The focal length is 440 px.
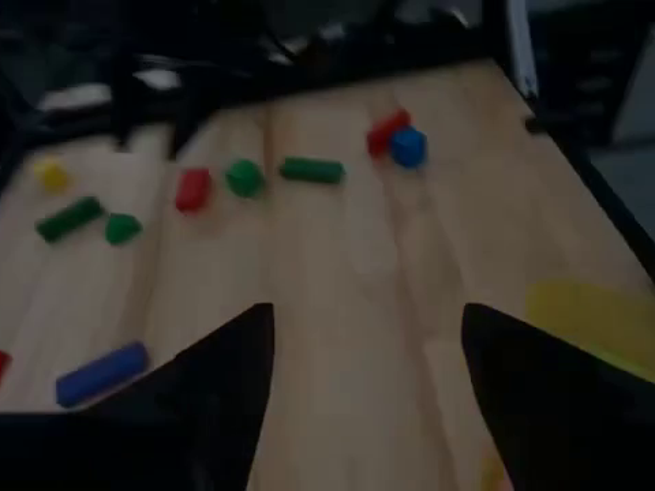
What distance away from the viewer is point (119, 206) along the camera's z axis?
557mm

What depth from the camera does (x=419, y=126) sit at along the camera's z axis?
56.0cm

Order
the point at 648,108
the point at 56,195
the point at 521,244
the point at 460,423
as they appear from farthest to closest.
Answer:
the point at 648,108 → the point at 56,195 → the point at 521,244 → the point at 460,423

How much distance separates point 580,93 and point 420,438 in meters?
0.61

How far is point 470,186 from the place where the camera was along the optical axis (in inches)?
18.67

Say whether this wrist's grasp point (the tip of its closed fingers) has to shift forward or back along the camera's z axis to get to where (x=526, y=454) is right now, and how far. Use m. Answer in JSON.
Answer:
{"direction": "back", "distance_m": 0.031}

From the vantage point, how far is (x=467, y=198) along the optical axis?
1.517 feet

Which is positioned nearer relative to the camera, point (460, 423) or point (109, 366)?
point (460, 423)

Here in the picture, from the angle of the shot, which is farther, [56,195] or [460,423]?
[56,195]

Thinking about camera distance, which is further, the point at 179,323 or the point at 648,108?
the point at 648,108

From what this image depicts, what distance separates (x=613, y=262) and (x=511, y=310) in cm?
10.4

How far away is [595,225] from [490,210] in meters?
0.10

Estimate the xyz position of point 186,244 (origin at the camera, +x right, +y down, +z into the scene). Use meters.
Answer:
(-0.155, -0.001, 0.487)

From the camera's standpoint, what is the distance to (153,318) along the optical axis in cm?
42.7

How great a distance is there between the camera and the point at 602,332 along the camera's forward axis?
0.31 m

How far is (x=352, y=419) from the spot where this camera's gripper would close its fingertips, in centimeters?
24.6

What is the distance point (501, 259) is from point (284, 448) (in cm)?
24.7

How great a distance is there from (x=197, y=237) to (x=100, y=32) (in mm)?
216

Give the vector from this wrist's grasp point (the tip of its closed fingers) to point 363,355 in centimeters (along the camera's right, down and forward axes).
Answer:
(1.9, 7.0, 25.3)

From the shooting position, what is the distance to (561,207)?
0.43 m

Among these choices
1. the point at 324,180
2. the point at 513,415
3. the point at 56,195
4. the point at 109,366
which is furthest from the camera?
the point at 56,195

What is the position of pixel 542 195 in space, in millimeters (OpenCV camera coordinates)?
(219, -51, 447)

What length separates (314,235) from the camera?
46.3 centimetres

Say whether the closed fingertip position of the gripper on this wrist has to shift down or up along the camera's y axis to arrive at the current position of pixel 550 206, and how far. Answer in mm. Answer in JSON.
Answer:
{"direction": "up", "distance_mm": 59}

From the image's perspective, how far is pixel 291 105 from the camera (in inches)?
25.50

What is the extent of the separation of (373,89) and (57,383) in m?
0.53

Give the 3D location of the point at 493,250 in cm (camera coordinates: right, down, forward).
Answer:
(15.5, 0.4, 41.1)
